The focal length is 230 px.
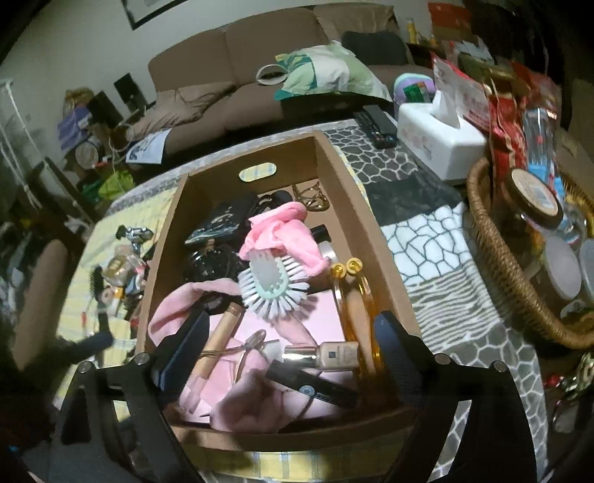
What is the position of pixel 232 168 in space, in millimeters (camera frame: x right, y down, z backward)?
(-92, -123, -333)

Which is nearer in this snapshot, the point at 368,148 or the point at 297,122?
the point at 368,148

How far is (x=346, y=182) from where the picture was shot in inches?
8.86

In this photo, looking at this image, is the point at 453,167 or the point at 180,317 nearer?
the point at 180,317

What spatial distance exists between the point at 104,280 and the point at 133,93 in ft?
5.39

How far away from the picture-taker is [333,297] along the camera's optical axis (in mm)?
203

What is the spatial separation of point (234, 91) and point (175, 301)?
1.41 m

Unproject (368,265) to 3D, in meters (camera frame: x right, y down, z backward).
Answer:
(0.067, 0.016, -0.192)

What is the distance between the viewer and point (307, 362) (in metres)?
0.16

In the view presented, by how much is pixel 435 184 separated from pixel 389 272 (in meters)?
0.25

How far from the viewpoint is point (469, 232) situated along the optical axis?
9.56 inches

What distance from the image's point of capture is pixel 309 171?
360mm

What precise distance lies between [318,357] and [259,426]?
0.07 m

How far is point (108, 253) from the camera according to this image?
41.9 cm

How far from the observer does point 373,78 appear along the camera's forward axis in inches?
27.60

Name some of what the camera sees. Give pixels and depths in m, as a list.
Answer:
- pale pink towel (253, 401): 0.137 m

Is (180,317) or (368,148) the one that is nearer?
(180,317)

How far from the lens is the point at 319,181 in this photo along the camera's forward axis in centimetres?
37.0
